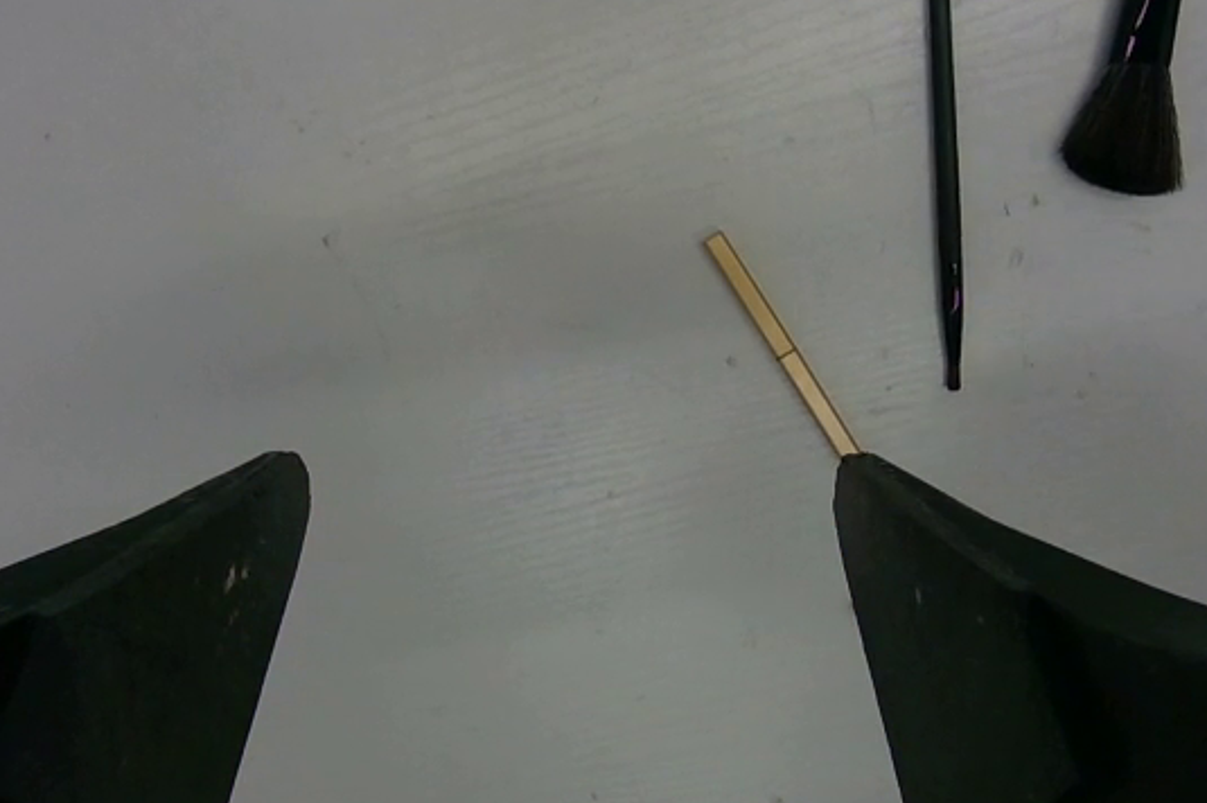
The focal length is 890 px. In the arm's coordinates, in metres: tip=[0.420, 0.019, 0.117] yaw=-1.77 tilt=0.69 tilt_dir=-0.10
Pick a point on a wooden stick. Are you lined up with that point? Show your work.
Wooden stick: at (718, 244)
Where the gripper would land if lowered vertically: (614, 352)
Gap right in the image ≈ 0.030 m
Gap up in the image ≈ 0.033 m
Image right, in the arm's axes = (cos(yaw), sin(yaw)) = (cos(-1.77), sin(-1.77)) = (-0.198, -0.980)
Image up, in the arm's axes = (-sin(yaw), cos(yaw)) = (0.980, -0.198)
Move = gap right × image right + gap up × image up = 0.030 × (-0.198, -0.980) + 0.033 × (0.980, -0.198) = (0.026, -0.036) m
New position = tip + move = (0.420, 0.019) + (0.026, -0.036) = (0.446, -0.017) m
Length of the move = √(0.026² + (-0.036)²) = 0.044 m
Lined up (within 0.02 m)? 0.044 ≥ 0.02, so no
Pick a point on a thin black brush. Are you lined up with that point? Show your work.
Thin black brush: at (1124, 147)
Where the gripper would land if lowered vertically: (614, 352)
Gap right in the image ≈ 0.135 m
Gap up in the image ≈ 0.058 m
Image right, in the arm's axes = (cos(yaw), sin(yaw)) = (cos(-1.77), sin(-1.77)) = (-0.198, -0.980)
Image up, in the arm's axes = (-sin(yaw), cos(yaw)) = (0.980, -0.198)
Move = gap right × image right + gap up × image up = 0.135 × (-0.198, -0.980) + 0.058 × (0.980, -0.198) = (0.030, -0.144) m
New position = tip + move = (0.420, 0.019) + (0.030, -0.144) = (0.450, -0.125) m
Length of the move = √(0.030² + (-0.144)²) = 0.147 m
Lined up (within 0.02 m)? 0.147 ≥ 0.02, so no
